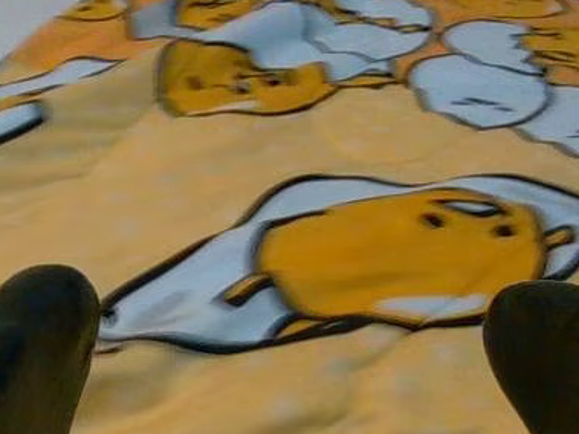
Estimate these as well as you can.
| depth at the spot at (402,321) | 267 millimeters |
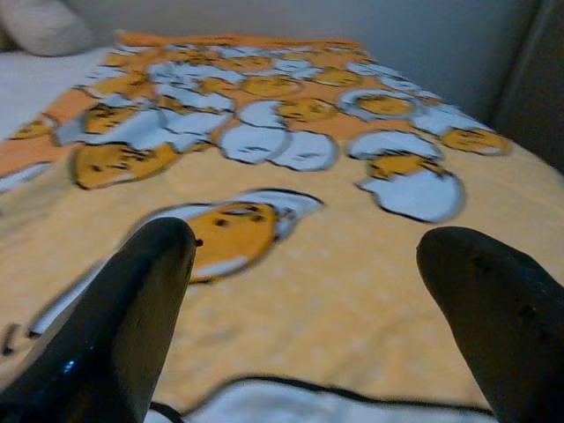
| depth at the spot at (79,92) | 728 millimeters |
